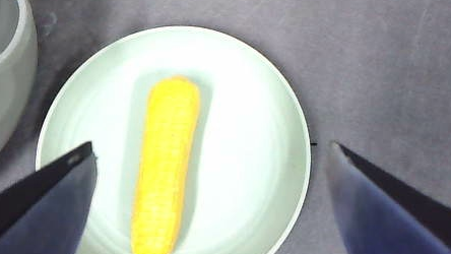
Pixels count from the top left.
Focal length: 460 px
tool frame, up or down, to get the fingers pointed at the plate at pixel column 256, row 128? Down
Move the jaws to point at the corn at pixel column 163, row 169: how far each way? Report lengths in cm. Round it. Left 3 cm, down 11 cm
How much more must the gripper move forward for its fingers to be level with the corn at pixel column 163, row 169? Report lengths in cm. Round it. Roughly 15 cm
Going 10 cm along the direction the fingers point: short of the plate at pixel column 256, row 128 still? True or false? True
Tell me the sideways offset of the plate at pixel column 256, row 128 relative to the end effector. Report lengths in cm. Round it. Right 4 cm
